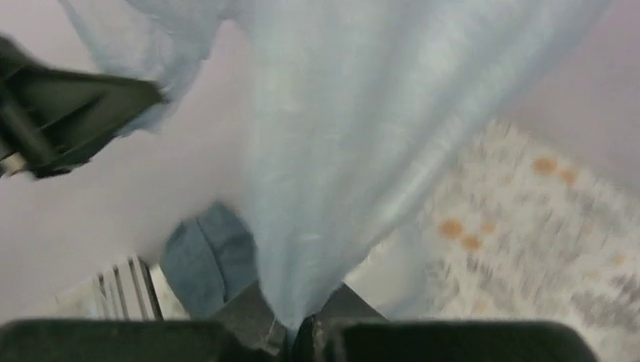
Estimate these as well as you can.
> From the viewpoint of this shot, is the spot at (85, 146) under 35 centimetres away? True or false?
True.
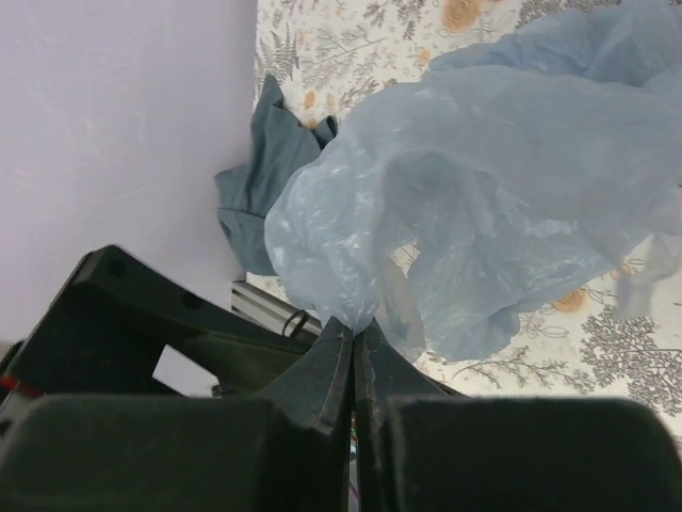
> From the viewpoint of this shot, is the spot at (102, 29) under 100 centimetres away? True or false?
True.
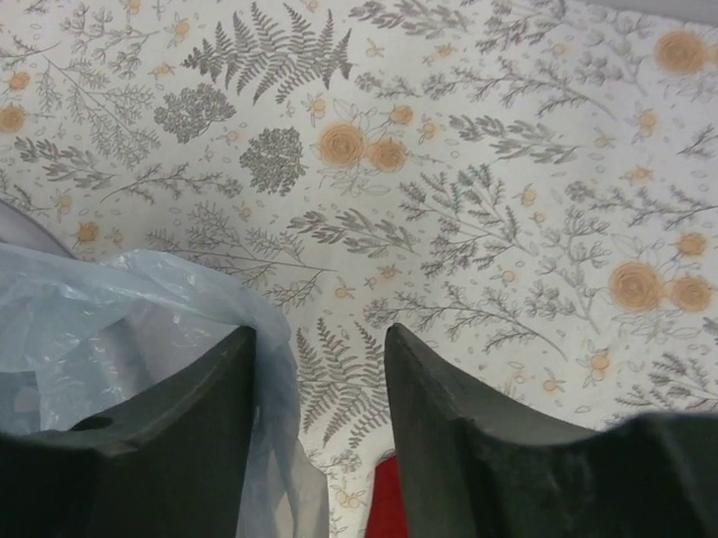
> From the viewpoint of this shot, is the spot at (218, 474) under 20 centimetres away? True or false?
True.
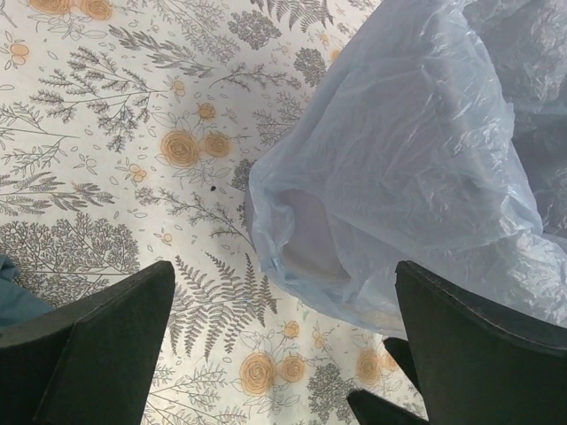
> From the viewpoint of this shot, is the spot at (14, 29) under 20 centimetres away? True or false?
False.
